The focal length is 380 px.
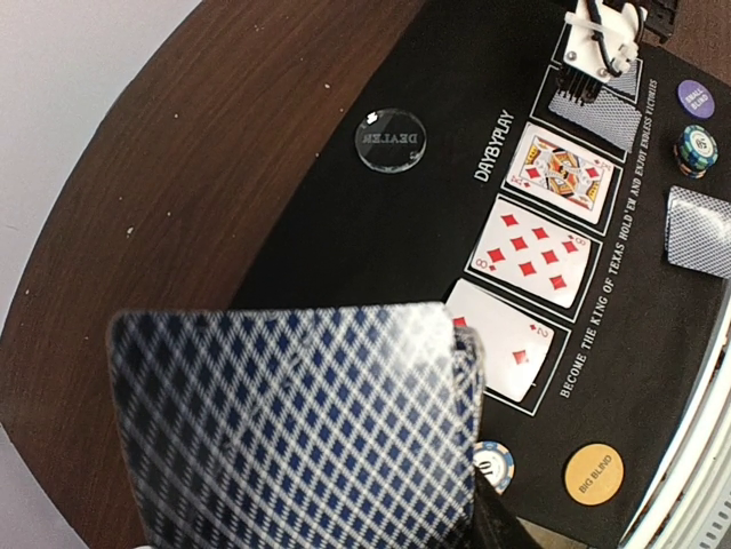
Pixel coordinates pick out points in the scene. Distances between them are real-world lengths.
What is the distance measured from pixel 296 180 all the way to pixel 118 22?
35.5 cm

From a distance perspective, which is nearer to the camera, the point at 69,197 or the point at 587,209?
the point at 587,209

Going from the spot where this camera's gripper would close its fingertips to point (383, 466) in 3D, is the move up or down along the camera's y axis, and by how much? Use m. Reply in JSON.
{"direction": "up", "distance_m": 0.022}

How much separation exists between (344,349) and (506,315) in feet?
0.775

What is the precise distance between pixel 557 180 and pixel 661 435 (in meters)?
0.228

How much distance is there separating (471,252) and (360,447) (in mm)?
246

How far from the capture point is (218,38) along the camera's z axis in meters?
0.380

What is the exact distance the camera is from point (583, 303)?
0.268 metres

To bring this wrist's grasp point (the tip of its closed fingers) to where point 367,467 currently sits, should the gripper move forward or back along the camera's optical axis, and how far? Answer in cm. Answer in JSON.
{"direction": "back", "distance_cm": 3.4}

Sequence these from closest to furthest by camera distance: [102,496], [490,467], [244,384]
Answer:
[244,384] < [490,467] < [102,496]

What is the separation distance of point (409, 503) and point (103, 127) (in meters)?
0.546

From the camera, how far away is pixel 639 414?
242 millimetres

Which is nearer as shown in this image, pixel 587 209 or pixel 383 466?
pixel 383 466

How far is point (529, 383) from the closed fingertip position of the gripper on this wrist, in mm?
204

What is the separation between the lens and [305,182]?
0.319 metres

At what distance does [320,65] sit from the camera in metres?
0.345

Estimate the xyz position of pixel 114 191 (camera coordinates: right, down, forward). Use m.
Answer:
(-0.299, -0.107, 0.360)

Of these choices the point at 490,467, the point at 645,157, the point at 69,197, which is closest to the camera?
the point at 490,467

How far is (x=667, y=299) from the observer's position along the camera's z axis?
255mm

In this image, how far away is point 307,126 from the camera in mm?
333

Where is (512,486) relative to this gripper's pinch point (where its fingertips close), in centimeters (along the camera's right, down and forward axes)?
(10.1, 9.8, 15.6)

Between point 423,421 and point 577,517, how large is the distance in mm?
270

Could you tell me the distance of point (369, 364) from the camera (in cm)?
6.2

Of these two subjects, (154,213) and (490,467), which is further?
(154,213)

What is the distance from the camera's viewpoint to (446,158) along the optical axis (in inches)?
12.03

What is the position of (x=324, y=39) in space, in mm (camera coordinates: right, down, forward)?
(-55, -264, 352)

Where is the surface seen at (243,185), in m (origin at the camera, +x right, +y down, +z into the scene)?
(-0.122, -0.092, 0.332)
